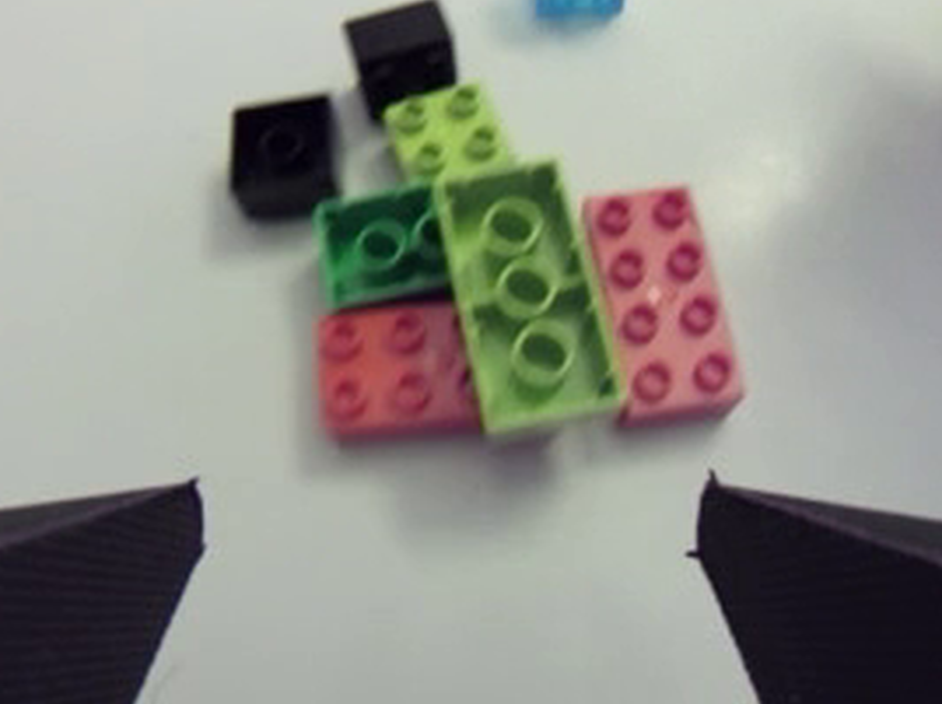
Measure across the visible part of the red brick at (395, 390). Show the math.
Real span ~ 3.3 cm
Endpoints: (385, 309), (401, 438)
Span in the image = sqrt((401 - 385)**2 + (438 - 309)**2) = 130 px
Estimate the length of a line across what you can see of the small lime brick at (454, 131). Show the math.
Real span ~ 3.0 cm
Endpoints: (394, 150), (494, 119)
Span in the image = sqrt((494 - 394)**2 + (150 - 119)**2) = 105 px
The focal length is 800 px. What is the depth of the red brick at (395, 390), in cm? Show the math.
Depth = focal length * real span / span in the image = 800 * 3.3 / 130 = 20.3 cm
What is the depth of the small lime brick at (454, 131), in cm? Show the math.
Depth = focal length * real span / span in the image = 800 * 3.0 / 105 = 22.9 cm
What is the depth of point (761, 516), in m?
0.092
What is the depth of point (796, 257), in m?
0.223
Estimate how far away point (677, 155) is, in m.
0.240
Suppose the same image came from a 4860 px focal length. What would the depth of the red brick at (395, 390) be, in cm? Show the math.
Depth = focal length * real span / span in the image = 4860 * 3.3 / 130 = 123.4 cm
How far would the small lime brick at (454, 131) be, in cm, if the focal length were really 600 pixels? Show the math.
Depth = focal length * real span / span in the image = 600 * 3.0 / 105 = 17.1 cm
